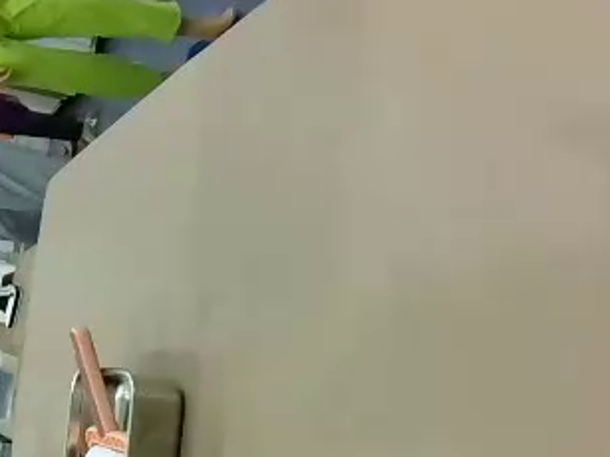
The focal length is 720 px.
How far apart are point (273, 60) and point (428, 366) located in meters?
0.339

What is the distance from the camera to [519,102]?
0.390 metres

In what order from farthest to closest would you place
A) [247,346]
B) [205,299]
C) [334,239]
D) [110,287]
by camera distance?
[110,287] > [205,299] > [247,346] > [334,239]

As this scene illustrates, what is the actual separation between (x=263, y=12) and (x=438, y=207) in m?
0.337

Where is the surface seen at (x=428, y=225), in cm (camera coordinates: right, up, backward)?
(7.4, 0.3, -43.1)

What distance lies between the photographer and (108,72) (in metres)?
2.672

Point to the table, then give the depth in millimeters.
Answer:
(456, 199), 415 millimeters

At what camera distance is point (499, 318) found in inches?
14.52

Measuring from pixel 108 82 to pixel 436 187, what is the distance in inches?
96.66

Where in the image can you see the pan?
[152, 450]

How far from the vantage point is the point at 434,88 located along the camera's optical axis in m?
0.451

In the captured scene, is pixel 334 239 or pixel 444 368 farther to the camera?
pixel 334 239

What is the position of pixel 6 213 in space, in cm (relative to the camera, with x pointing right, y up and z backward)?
(-118.4, 8.1, -271.3)

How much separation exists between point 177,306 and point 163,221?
11.2cm

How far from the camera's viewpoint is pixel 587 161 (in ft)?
1.130

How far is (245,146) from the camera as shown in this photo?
0.644 metres

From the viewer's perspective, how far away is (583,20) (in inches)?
14.25

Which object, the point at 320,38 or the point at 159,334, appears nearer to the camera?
the point at 320,38

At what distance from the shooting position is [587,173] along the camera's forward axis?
343 millimetres
